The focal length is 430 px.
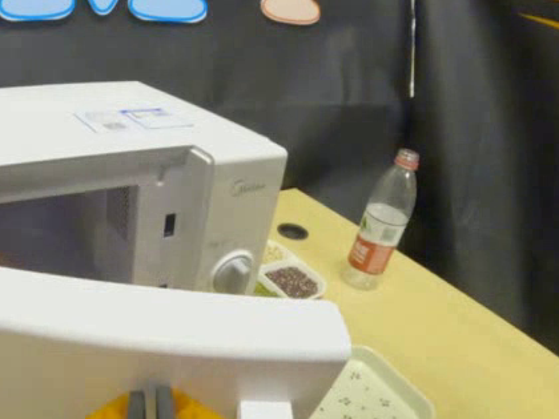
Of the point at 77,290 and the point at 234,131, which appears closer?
the point at 77,290

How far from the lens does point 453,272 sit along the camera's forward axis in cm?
105.7

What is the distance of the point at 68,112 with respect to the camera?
34.7 centimetres

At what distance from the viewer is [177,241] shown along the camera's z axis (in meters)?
0.348

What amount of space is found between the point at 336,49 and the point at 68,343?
95.0 centimetres

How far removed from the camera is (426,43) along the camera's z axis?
96.2cm

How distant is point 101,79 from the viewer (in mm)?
599

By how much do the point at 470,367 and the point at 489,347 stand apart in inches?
2.90

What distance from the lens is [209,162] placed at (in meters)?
0.306

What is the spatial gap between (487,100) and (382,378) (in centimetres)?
75.4

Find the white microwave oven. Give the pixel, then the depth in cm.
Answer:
[41,156], 24.0 cm

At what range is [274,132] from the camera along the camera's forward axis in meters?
0.864

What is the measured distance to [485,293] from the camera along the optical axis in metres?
1.031

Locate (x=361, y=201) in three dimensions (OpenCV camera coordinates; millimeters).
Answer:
(224, -24, 1142)

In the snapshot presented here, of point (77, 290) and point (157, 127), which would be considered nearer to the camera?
point (77, 290)

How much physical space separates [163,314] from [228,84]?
70.7 centimetres

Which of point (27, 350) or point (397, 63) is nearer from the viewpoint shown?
point (27, 350)

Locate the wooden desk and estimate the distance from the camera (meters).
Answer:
[470, 355], 0.560 meters

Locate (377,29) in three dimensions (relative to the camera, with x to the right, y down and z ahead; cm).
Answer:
(28.0, -50.5, 98.7)
